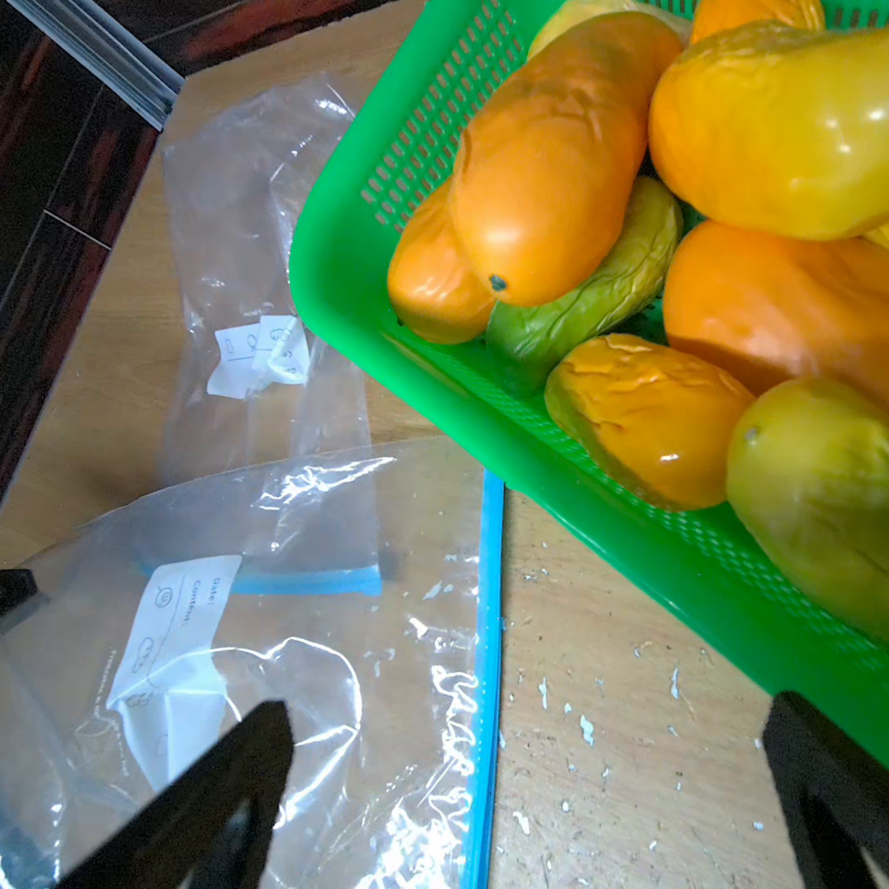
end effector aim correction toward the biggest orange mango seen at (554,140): Right by 0.5 inches, up by 3.9 inches.
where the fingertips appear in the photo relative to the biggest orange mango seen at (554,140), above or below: Below.
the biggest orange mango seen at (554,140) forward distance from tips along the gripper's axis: 5.9 inches.
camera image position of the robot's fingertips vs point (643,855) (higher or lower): Higher.
